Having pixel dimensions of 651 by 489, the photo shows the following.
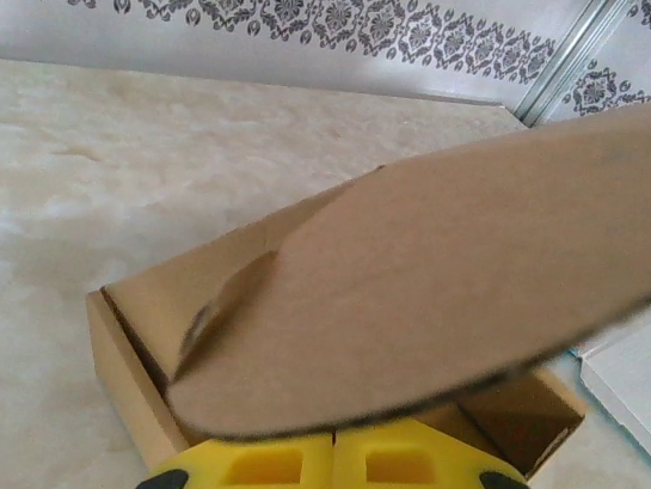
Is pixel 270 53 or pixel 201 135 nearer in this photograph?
pixel 201 135

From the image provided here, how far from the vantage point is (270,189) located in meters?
0.351

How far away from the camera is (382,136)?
18.97 inches

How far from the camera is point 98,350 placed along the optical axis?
0.185 metres

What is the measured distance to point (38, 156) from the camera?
0.951ft

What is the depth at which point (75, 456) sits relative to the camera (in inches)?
7.19

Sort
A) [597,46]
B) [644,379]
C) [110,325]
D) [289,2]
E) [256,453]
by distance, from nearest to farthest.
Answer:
1. [256,453]
2. [110,325]
3. [644,379]
4. [289,2]
5. [597,46]

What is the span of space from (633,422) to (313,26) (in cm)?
44.1

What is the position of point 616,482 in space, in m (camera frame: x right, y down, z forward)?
(0.171, 0.140, 0.270)

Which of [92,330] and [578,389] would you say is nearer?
[92,330]

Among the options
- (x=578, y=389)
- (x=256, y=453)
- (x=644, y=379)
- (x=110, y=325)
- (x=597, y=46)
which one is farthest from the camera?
(x=597, y=46)

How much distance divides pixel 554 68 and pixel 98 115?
2.102 feet

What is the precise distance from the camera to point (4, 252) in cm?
23.4

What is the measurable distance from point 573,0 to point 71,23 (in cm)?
61.2

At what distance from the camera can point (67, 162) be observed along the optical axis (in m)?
0.295

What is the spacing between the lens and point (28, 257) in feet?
0.778

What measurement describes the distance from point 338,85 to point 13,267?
0.405 metres

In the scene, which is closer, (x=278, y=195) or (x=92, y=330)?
(x=92, y=330)

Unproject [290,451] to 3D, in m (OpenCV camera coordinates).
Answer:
(-0.005, 0.032, 0.071)

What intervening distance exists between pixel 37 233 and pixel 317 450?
23.8 centimetres

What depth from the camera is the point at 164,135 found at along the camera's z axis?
35.0 centimetres

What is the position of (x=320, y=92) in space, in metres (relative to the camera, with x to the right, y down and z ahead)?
(-0.005, -0.162, 0.503)

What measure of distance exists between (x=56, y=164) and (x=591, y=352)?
1.288 feet
